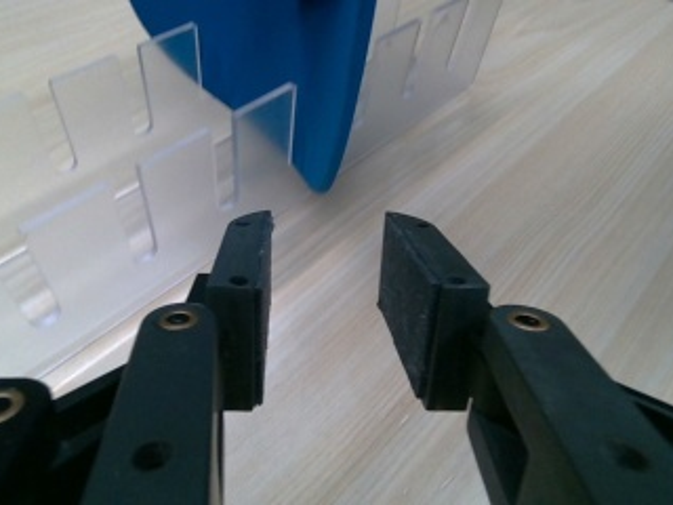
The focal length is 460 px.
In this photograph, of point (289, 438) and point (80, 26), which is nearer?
point (289, 438)

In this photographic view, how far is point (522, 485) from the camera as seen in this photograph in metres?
0.064

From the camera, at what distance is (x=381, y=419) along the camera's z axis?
6.54 inches

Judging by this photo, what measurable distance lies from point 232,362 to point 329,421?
9.4 cm

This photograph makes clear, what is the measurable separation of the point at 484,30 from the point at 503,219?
113 mm

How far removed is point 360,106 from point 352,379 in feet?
0.410

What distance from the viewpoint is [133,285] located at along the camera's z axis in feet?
0.552

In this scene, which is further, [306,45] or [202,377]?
[306,45]

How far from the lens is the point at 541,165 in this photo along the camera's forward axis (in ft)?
0.840

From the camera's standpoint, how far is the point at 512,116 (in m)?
0.281

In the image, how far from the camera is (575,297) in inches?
8.04

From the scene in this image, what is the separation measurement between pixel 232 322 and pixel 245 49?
159 mm

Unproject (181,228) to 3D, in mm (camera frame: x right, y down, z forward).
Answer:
(-59, -9, 170)

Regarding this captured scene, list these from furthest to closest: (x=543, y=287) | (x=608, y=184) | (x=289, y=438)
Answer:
(x=608, y=184)
(x=543, y=287)
(x=289, y=438)

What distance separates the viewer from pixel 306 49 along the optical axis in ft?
0.552

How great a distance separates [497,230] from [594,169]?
0.077m

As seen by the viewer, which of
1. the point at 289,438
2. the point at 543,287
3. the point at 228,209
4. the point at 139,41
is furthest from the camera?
the point at 139,41

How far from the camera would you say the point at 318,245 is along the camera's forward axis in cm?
21.2

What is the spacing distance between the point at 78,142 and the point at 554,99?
0.272m

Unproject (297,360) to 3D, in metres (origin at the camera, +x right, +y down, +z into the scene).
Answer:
(-0.015, 0.042, 0.177)

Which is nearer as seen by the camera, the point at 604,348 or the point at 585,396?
the point at 585,396

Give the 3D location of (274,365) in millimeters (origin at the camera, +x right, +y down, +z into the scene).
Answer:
(-24, 44, 175)

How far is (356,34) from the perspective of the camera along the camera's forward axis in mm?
146
